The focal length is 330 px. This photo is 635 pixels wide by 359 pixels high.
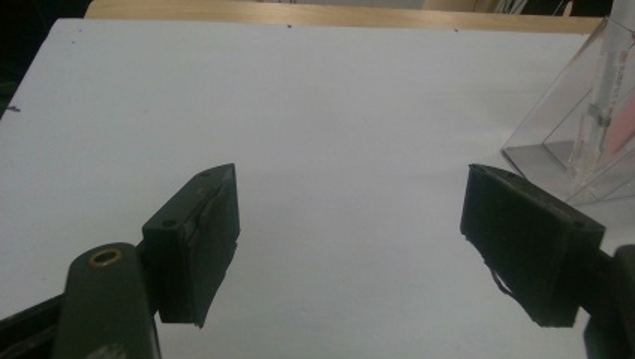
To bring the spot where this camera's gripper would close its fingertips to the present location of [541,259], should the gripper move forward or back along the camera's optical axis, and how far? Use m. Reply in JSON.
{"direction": "back", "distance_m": 0.037}

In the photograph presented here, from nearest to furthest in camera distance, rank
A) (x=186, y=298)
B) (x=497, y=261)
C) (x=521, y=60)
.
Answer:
(x=186, y=298)
(x=497, y=261)
(x=521, y=60)

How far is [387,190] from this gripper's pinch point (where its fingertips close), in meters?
0.102

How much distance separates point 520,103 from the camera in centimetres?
30.0

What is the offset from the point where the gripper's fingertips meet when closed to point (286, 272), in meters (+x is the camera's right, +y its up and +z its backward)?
(-0.025, -0.045, -0.051)

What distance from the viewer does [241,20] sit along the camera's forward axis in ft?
1.199

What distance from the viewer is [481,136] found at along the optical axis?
0.258 m

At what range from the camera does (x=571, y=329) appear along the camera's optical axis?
0.164 metres

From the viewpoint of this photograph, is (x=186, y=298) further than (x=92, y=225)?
No

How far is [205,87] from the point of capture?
0.816 ft

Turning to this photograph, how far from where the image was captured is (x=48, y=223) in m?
0.161

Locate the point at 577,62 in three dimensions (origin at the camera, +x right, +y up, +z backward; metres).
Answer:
(0.151, 0.069, -0.188)

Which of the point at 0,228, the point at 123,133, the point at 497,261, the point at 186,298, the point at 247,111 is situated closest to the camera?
the point at 186,298

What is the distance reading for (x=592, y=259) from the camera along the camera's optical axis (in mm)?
68

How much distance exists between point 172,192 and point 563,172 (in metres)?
0.272

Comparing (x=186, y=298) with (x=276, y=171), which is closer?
(x=186, y=298)

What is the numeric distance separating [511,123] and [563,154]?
0.060 meters

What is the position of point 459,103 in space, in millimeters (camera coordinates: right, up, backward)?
(124, 67, -284)

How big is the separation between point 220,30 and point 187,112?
0.123 meters

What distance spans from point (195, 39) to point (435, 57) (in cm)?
23.5

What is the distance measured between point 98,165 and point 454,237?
21.3 cm

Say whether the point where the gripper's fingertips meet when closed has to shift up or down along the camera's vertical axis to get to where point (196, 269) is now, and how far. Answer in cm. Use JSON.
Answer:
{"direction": "down", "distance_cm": 1.7}

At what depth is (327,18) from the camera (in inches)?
15.85

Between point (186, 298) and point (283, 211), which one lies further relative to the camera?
point (283, 211)

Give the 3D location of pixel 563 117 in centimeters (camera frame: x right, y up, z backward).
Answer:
(15.8, 4.0, -20.7)

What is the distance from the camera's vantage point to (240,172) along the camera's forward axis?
20.0cm

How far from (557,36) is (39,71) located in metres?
0.560
